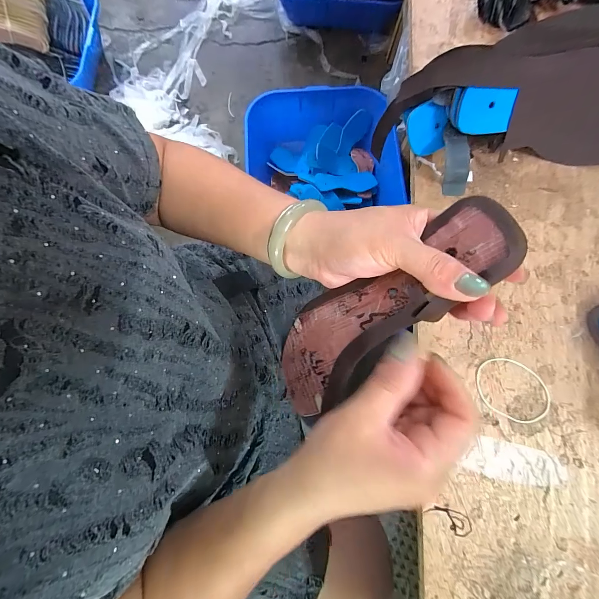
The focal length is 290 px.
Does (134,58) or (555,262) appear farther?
(134,58)

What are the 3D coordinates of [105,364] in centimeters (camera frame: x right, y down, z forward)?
(-12.2, 4.1, 18.5)

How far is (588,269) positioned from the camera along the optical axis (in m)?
0.347

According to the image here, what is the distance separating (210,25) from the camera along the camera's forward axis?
127.6 centimetres

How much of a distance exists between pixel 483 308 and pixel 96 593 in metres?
0.265

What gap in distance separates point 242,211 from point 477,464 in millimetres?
343

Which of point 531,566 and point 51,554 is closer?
point 51,554

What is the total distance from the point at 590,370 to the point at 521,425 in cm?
10.3

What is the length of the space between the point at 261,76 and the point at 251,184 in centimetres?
130.6

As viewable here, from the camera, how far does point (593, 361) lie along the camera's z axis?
326 mm

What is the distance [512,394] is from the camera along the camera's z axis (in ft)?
1.036

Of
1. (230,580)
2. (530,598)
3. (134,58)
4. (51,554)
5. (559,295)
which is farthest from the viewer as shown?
(134,58)

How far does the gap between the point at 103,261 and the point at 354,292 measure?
170 mm

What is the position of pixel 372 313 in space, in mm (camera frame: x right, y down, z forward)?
(54, 10, 216)

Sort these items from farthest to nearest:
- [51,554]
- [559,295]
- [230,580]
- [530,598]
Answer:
[559,295] > [530,598] > [230,580] > [51,554]

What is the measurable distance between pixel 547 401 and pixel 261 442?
0.331 metres

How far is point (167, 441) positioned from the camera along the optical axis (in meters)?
0.213

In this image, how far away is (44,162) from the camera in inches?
6.57

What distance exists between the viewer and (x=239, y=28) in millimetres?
1295

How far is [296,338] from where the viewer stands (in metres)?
0.276

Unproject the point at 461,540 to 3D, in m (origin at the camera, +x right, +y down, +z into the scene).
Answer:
(0.158, 0.235, 0.286)

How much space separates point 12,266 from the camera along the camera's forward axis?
143 millimetres
